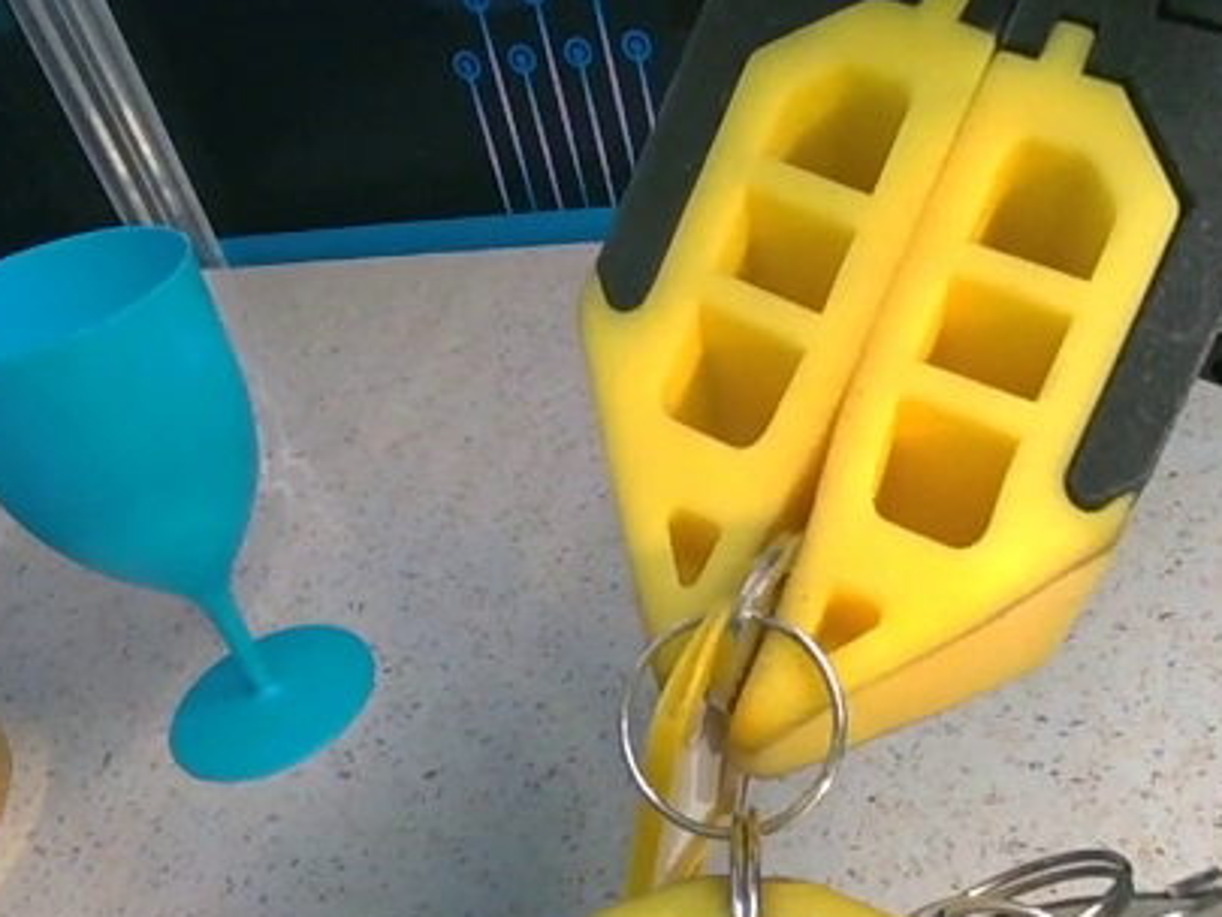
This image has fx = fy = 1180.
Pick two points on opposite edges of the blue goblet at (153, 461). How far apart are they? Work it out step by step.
True span ≈ 18.2 cm
Edges: (6, 260), (345, 725)
Span in pixels = sqrt((345 - 6)^2 + (725 - 260)^2) = 575 px
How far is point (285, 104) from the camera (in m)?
0.755
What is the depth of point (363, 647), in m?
0.436
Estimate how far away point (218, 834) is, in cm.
37.8
